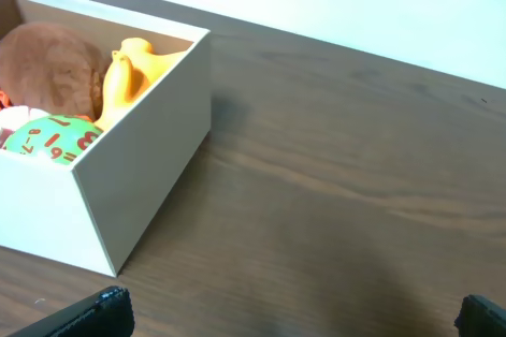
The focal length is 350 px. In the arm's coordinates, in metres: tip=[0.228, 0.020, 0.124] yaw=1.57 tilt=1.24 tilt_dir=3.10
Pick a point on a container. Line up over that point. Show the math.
Container: at (124, 184)
Going straight down, the gripper lands: below the picture
Gap right in the picture ≈ -0.099 m
Gap up in the picture ≈ 0.115 m
Picture right, in the arm's axes = (cos(yaw), sin(yaw)) = (cos(1.57), sin(1.57)) = (0.001, 1.000)
Picture up, in the arm's axes = (-sin(yaw), cos(yaw)) = (-1.000, 0.001)
Move = gap right × picture right + gap up × picture up = -0.099 × (0.001, 1.000) + 0.115 × (-1.000, 0.001) = (-0.115, -0.099) m
Target = tip + move = (0.228, 0.020) + (-0.115, -0.099) = (0.113, -0.079) m
Length of the move = √((-0.115)² + (-0.099)²) = 0.152 m
Lined up before the move (within 0.02 m)? 0.152 ≥ 0.02, so no
